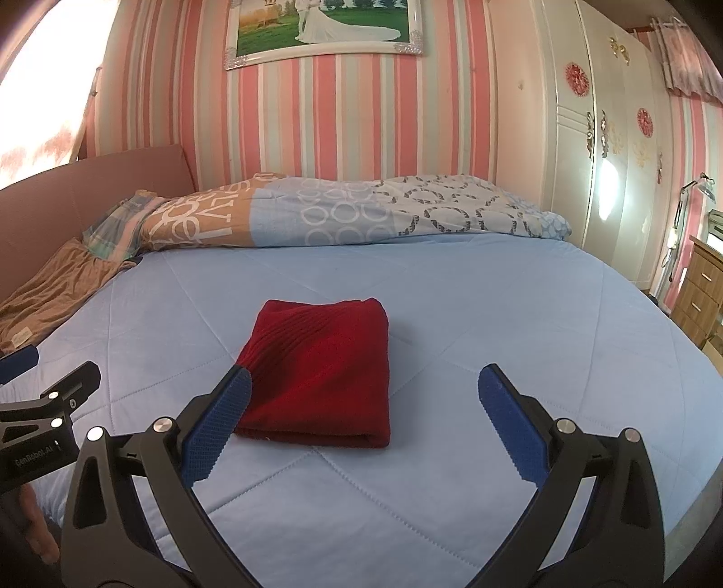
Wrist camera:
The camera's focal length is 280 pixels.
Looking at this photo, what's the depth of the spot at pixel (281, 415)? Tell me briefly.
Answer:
I'd estimate 0.277 m.
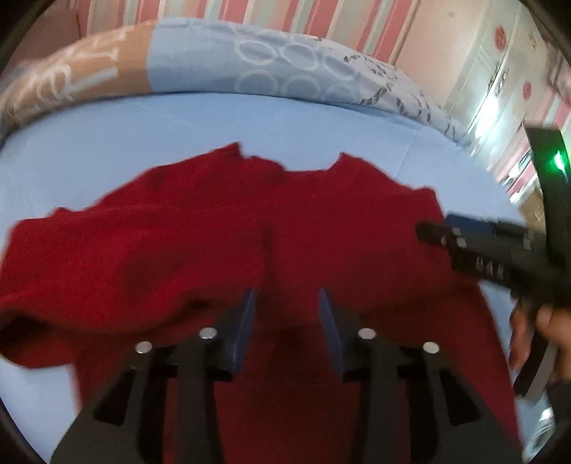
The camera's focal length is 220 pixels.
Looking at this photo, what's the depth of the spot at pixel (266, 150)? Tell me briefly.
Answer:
I'd estimate 0.275 m.
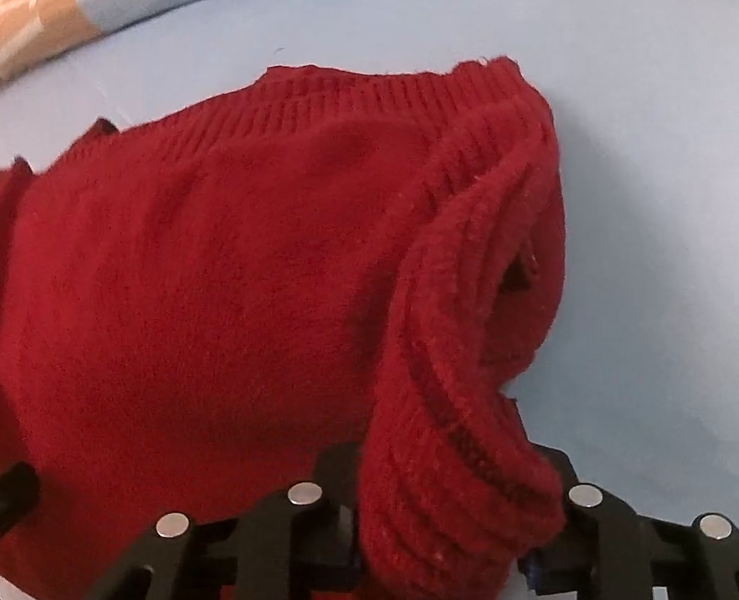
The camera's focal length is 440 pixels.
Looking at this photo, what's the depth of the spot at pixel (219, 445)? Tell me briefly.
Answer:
I'd estimate 0.127 m.
